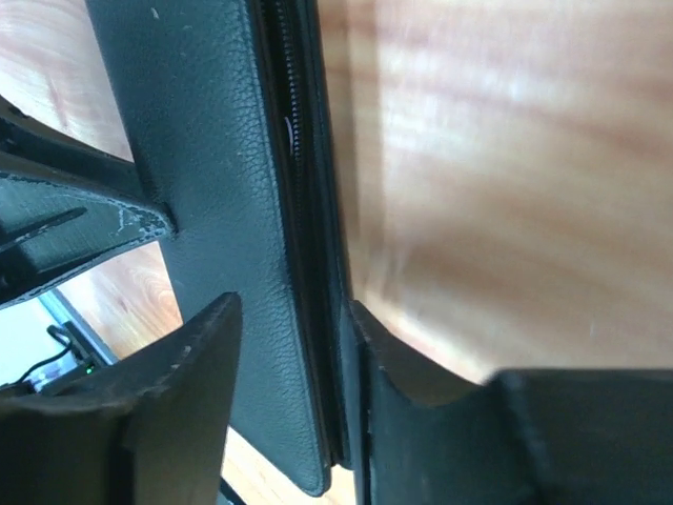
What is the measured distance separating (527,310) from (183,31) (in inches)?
5.08

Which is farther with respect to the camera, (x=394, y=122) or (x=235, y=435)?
(x=235, y=435)

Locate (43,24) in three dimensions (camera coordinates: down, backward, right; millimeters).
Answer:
(-137, -257, -176)

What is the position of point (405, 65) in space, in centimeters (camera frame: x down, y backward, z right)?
(-4.8, -11.6, 1.7)

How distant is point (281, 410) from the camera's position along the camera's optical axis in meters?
0.195

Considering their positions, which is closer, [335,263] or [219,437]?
[219,437]

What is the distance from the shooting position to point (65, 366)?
22.33 inches

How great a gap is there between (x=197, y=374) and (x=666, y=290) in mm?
99

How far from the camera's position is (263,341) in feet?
0.591

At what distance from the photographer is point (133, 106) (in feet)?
0.578

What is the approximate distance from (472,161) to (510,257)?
26 mm

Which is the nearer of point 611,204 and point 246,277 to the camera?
point 611,204

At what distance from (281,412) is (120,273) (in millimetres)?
219

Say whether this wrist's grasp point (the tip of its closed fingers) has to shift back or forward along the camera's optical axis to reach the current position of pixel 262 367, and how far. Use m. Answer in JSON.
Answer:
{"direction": "forward", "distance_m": 0.040}

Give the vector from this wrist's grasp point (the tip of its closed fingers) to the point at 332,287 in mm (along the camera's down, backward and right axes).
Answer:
(-5, -7, 14)

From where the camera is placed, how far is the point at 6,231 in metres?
0.174

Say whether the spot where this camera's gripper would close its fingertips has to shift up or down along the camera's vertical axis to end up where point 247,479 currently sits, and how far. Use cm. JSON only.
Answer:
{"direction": "down", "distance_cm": 15.6}

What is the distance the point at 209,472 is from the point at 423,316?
7.9 cm

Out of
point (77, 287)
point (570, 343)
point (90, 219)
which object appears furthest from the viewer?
point (77, 287)

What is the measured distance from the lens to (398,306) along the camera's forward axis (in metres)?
0.153

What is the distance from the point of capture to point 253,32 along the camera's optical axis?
0.119m

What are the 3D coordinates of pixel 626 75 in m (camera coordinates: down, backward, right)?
(-0.033, -0.087, 0.054)

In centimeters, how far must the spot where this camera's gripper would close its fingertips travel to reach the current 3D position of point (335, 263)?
2.1

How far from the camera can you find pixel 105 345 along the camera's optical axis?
1.700 ft

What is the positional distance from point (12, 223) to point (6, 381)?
761mm

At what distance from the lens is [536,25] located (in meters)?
0.093

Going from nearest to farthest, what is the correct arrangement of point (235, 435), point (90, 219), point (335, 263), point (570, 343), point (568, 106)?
point (568, 106), point (570, 343), point (335, 263), point (90, 219), point (235, 435)
